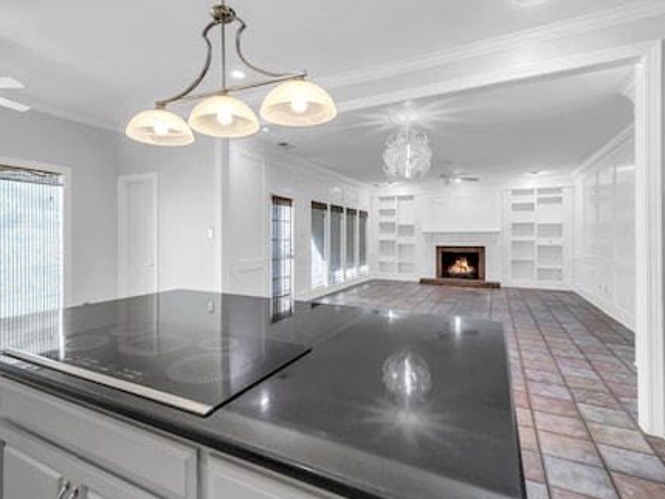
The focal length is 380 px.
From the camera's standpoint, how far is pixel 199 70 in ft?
10.6

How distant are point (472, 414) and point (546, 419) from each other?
90.5 inches

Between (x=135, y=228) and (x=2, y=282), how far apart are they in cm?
155

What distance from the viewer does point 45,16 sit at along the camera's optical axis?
231cm

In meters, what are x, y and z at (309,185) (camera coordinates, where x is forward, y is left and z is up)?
(6.76, 0.45, 1.16)

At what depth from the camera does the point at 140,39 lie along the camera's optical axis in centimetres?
266

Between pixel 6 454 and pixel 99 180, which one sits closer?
pixel 6 454

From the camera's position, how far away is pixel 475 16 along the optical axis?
2486mm

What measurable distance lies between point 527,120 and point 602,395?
3.01 metres

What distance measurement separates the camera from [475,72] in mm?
2892

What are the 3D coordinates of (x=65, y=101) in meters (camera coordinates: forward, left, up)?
(3.81, 2.87, 1.59)

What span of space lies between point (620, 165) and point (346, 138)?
3673mm

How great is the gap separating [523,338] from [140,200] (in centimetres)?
507

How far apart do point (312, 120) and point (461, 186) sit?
27.1ft

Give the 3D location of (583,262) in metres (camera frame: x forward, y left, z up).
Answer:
(7.53, -4.67, -0.23)

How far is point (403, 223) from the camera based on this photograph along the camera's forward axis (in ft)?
32.6

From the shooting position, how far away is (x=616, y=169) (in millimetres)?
5536

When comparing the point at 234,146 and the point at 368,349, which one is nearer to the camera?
the point at 368,349

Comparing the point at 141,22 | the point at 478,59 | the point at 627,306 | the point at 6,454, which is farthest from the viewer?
the point at 627,306

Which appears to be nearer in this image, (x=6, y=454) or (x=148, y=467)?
(x=148, y=467)

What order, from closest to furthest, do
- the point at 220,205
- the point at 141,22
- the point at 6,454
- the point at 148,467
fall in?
1. the point at 148,467
2. the point at 6,454
3. the point at 141,22
4. the point at 220,205

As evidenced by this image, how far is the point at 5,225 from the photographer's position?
12.2 feet

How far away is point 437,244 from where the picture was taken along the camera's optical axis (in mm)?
9730
